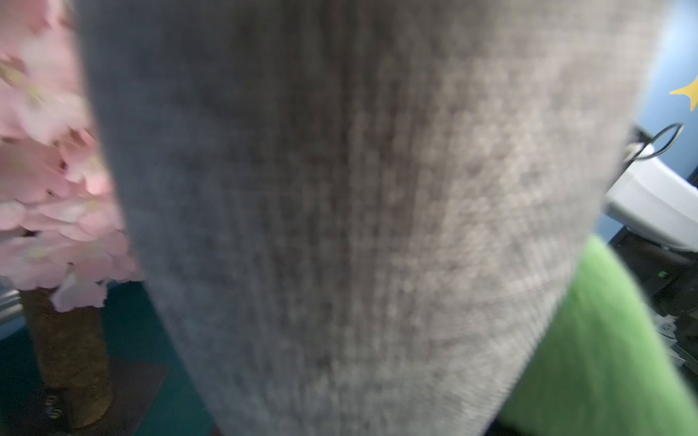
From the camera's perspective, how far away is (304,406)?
0.226 ft

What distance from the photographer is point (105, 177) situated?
14.8 centimetres

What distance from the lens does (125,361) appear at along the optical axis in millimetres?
369

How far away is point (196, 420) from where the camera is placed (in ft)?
1.11

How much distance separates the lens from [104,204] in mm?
157

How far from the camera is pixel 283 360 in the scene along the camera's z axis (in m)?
0.07

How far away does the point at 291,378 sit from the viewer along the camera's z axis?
6.7 centimetres

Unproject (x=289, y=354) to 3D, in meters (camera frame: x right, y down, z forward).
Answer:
(-0.015, 0.031, 0.066)

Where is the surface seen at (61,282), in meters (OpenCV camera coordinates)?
(-0.190, 0.031, 0.162)

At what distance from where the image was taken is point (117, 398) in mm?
331

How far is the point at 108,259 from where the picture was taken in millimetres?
178

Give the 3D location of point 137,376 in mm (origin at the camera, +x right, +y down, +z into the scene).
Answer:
(-306, 198, 358)
